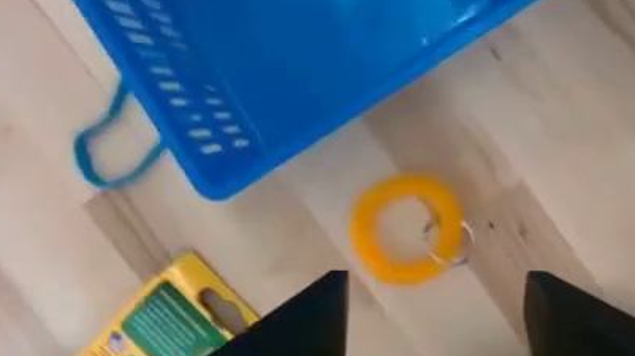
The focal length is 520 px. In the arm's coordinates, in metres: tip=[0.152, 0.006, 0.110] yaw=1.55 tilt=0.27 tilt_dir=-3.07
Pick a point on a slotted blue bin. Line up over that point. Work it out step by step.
Slotted blue bin: at (269, 18)
Going straight down, the gripper lands at: (419, 218)
Gap right in the picture ≈ -0.068 m
Gap up in the picture ≈ 0.090 m
Picture right, in the arm's axes = (cos(yaw), sin(yaw)) = (cos(1.55), sin(1.55)) = (0.021, 1.000)
Picture up, in the arm's axes = (-sin(yaw), cos(yaw)) = (-1.000, 0.021)
Move = gap right · picture right + gap up · picture up = -0.068 · (0.021, 1.000) + 0.090 · (-1.000, 0.021) = (-0.091, -0.066) m
New position = tip + move = (0.152, 0.006) + (-0.091, -0.066) = (0.061, -0.060) m
Distance to move = √((-0.091)² + (-0.066)²) = 0.112 m
Lined up before the move (within 0.02 m)? 0.112 ≥ 0.02, so no
